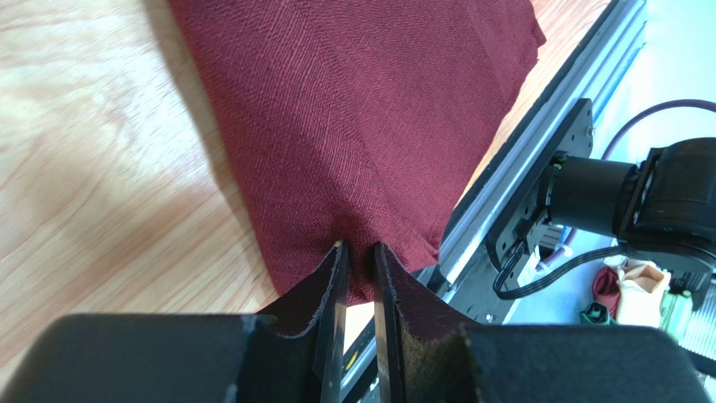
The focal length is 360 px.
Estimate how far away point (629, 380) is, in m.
0.030
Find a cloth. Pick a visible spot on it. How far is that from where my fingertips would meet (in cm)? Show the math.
Where the fingertips would meet: pixel (361, 251), depth ≈ 14.9 cm
Cloth: pixel (605, 286), depth ≈ 54.0 cm
Ahead = object depth − fingertip depth = 54.0 − 14.9 = 39.1 cm
Right of the fingertips ≈ 36.4 cm
Down from the fingertips ≈ 10.3 cm
Total distance = √(ahead² + right² + down²) = √(39.1² + 36.4² + 10.3²) = 54.4 cm
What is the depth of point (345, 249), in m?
0.135
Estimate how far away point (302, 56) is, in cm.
13.3
